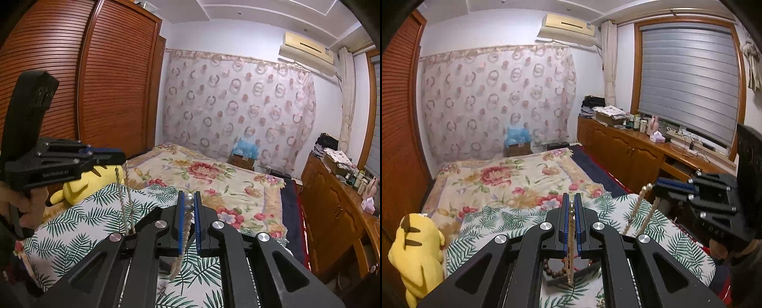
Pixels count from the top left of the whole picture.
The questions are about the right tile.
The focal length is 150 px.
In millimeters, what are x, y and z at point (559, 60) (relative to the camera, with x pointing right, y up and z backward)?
(-175, 1484, -1756)

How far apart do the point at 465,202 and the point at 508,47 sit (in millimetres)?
1902

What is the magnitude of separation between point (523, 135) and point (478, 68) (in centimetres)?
117.7

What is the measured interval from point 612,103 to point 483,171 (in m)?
1.933

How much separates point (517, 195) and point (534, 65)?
173.5 centimetres

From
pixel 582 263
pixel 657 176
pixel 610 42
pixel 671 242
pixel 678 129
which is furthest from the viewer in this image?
pixel 610 42

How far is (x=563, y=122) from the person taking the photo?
86.80 inches

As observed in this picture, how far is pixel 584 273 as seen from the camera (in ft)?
0.821

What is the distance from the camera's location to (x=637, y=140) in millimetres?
1418

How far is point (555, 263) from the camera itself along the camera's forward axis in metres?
0.277

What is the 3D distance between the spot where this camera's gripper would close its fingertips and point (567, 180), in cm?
97.0

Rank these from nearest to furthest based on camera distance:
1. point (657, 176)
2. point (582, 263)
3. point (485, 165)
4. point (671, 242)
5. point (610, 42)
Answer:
point (582, 263) → point (671, 242) → point (485, 165) → point (657, 176) → point (610, 42)

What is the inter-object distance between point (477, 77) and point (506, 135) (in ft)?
3.122

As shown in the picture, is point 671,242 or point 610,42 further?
point 610,42

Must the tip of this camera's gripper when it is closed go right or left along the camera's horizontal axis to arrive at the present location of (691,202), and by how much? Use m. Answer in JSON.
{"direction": "right", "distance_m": 0.123}

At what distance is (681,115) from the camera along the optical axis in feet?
4.193

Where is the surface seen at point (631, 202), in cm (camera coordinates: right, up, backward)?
(21.7, -15.2, -49.0)

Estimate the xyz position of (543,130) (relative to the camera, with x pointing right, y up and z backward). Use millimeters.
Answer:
(-429, 460, -2116)

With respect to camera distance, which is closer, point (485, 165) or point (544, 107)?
point (485, 165)

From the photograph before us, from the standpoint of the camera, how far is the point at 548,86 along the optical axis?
1.870 metres

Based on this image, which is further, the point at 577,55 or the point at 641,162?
the point at 577,55

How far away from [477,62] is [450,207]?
1746 millimetres

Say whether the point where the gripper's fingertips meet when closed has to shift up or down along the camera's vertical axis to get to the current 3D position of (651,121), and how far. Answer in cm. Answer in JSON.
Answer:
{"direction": "up", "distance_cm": 49.0}

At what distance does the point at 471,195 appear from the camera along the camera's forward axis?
31.85 inches

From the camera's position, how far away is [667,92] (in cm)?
136.1

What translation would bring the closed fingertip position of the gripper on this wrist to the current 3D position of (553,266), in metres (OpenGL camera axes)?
(-0.041, -0.205, -0.136)

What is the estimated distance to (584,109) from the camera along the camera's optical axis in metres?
2.222
